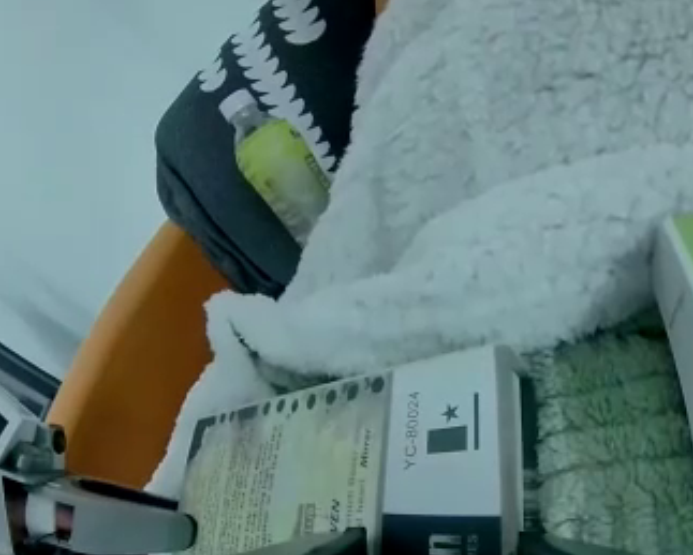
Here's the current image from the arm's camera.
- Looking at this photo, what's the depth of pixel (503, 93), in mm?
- The distance from the camera to pixel (503, 93) is 111 millimetres.
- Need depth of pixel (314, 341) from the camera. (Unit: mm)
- Pixel (314, 341) sits 178 millimetres from the camera.
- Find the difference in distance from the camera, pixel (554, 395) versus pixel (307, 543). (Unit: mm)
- The range offset of pixel (554, 395) beyond pixel (307, 543) is 28 millimetres.
